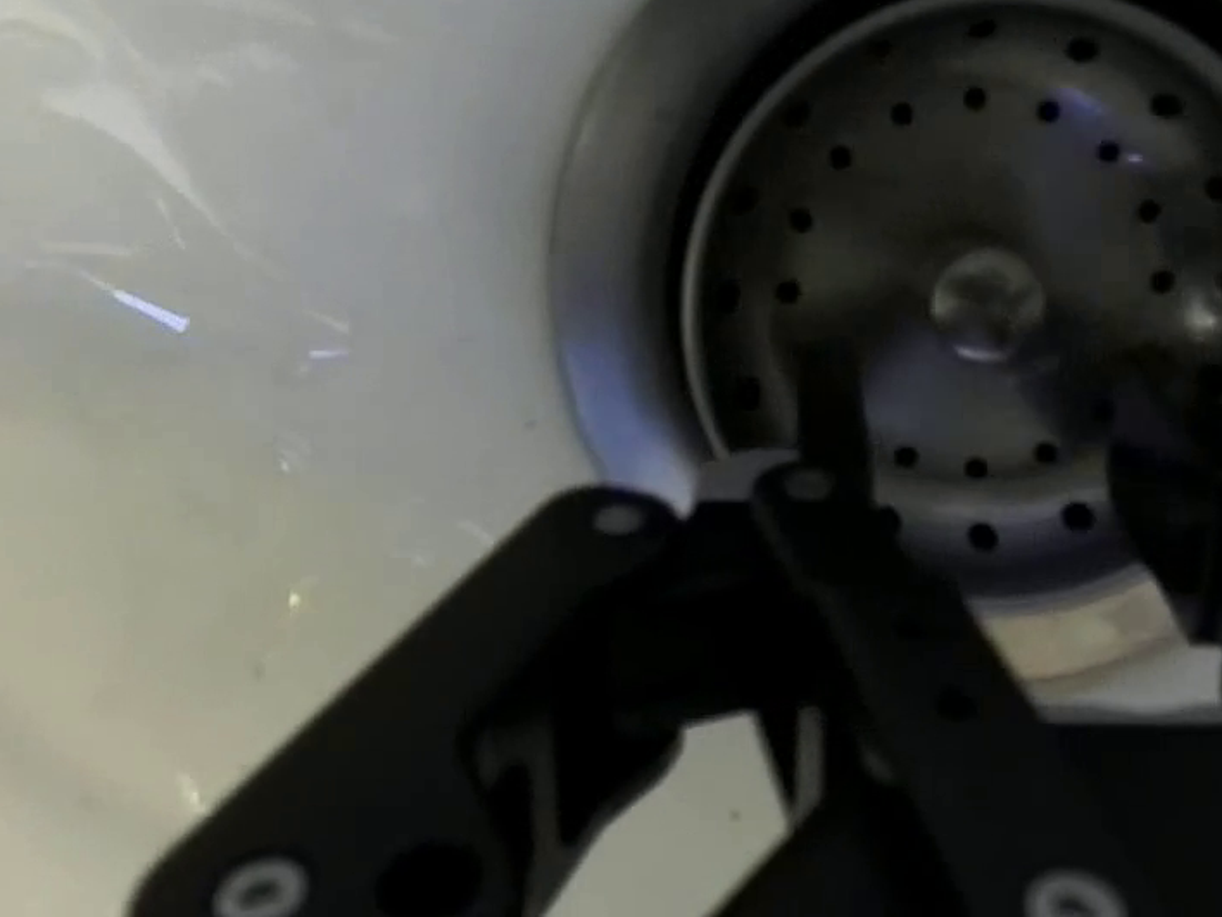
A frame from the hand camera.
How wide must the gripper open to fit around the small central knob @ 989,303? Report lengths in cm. about 1.3 cm
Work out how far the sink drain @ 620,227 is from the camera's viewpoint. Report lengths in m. about 0.154 m
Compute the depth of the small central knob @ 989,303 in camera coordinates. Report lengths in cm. about 15.7 cm
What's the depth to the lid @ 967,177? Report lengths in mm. about 152 mm
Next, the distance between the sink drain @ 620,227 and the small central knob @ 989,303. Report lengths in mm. about 46 mm
